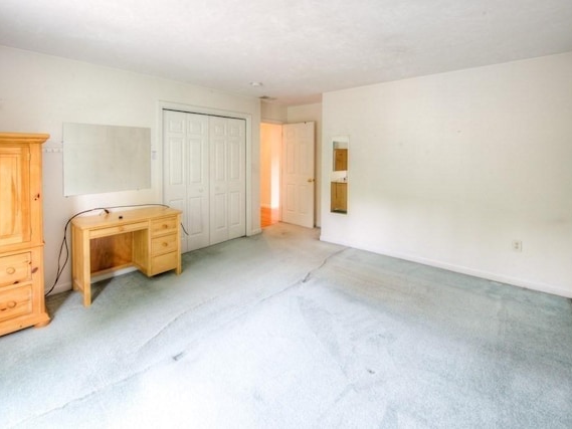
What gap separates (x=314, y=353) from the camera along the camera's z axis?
2257 mm

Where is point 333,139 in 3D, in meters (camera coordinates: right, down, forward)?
(0.71, -1.13, 4.89)

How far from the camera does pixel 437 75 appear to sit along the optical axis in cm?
377

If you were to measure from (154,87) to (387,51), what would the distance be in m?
2.70

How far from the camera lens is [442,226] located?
3.94 meters

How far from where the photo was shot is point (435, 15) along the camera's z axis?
7.54 ft

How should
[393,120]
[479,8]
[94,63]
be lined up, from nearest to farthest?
[479,8] < [94,63] < [393,120]

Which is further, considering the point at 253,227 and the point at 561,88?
the point at 253,227

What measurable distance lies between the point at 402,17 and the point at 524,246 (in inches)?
103

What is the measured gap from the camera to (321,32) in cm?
261

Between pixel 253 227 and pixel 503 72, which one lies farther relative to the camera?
pixel 253 227

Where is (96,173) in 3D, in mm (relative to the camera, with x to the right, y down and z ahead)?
(-2031, -440, 3490)

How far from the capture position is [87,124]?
3.40m

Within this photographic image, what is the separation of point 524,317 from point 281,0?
10.3 ft

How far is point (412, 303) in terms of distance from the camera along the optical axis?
3.02m

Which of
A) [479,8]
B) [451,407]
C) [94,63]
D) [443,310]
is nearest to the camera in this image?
[451,407]

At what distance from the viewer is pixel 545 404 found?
5.90 ft

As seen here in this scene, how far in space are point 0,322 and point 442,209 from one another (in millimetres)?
4368

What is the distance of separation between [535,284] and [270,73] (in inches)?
144

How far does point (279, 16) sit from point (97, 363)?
106 inches

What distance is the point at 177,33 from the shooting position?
262 cm

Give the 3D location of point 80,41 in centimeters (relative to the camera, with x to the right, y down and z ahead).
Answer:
(-176, -148, 280)
